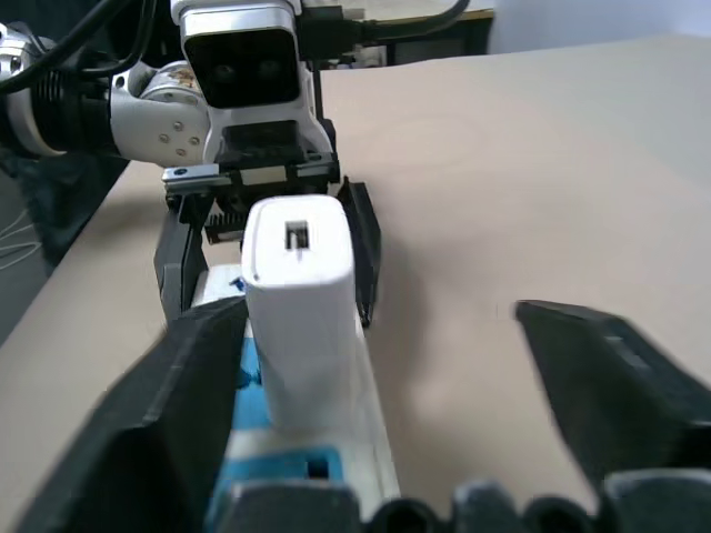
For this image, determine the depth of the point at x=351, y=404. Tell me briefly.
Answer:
The camera is separated from the point at x=351, y=404 by 10.8 cm.
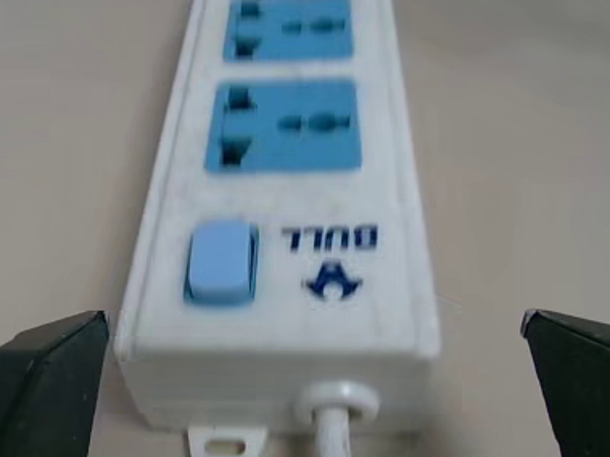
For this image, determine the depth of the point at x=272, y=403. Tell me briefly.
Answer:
The camera is separated from the point at x=272, y=403 by 11.5 cm.
